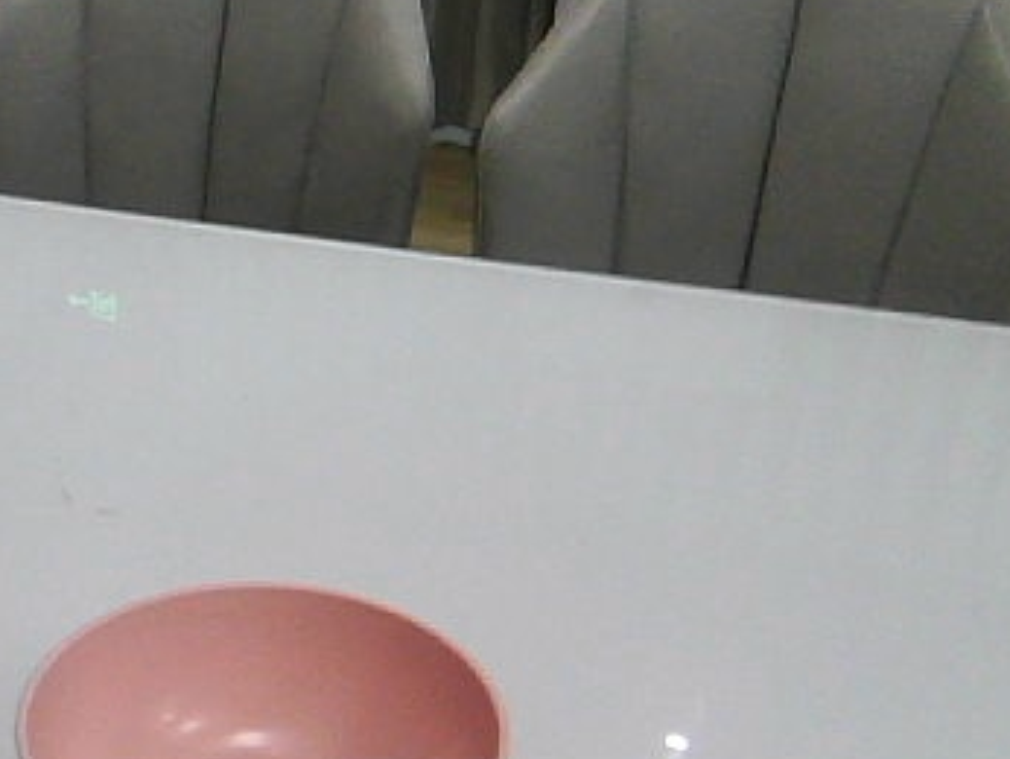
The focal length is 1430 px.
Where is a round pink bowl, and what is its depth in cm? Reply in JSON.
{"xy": [299, 684], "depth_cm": 45.1}
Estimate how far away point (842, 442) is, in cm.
68.9
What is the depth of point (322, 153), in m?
1.278
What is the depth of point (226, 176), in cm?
135.1
